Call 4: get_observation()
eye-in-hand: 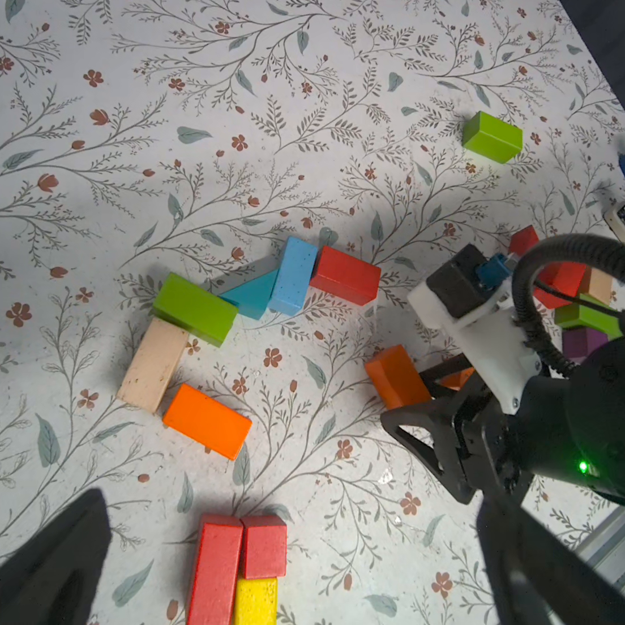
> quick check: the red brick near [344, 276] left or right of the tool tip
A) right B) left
A
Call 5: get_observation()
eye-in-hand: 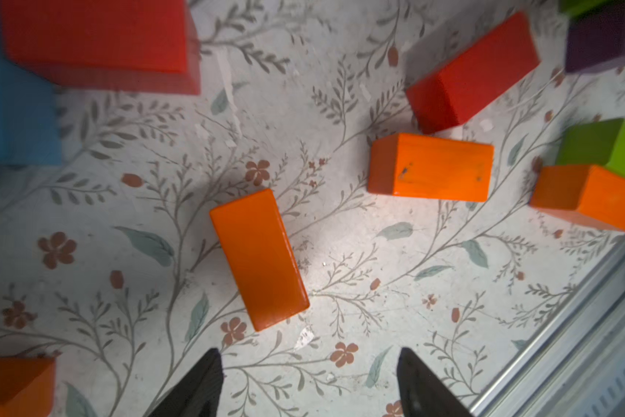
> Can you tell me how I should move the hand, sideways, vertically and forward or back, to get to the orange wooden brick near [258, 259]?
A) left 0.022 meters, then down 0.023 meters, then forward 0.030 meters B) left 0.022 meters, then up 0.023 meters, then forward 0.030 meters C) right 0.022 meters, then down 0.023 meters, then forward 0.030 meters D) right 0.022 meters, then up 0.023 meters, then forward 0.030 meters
B
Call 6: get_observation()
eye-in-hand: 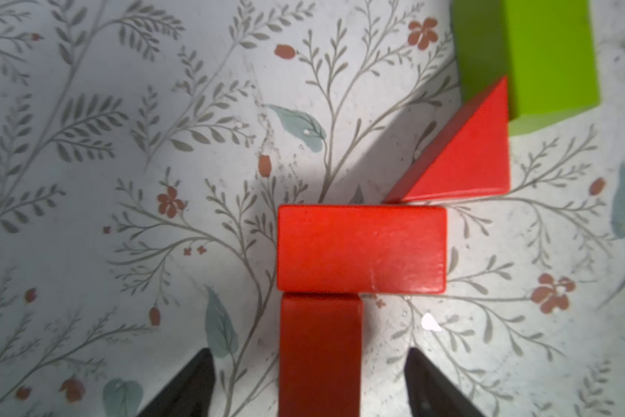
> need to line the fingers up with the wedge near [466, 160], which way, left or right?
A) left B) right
B
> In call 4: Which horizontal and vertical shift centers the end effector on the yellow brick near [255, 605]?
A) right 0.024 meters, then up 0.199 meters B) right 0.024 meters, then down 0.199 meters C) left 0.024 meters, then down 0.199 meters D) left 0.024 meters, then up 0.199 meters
C
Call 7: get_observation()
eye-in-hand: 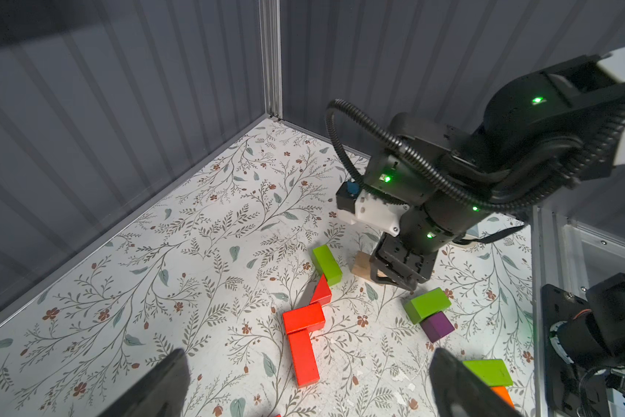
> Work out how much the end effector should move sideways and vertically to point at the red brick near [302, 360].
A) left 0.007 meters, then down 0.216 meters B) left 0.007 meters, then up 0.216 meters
A
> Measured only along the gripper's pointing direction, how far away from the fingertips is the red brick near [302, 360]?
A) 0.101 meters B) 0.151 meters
B
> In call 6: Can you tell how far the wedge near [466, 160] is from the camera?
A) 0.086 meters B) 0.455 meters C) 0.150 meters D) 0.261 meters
A
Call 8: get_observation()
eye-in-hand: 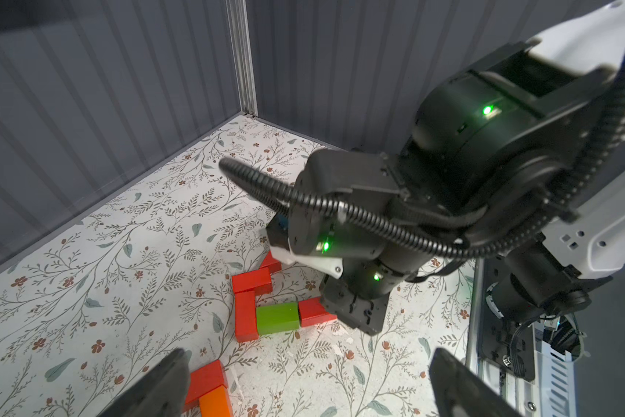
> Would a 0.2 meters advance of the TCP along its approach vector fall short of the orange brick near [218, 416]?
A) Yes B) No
B
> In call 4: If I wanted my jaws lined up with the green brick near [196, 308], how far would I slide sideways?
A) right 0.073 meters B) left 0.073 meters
B
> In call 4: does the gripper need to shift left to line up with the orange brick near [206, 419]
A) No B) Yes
B
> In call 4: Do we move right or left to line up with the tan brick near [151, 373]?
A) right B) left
B
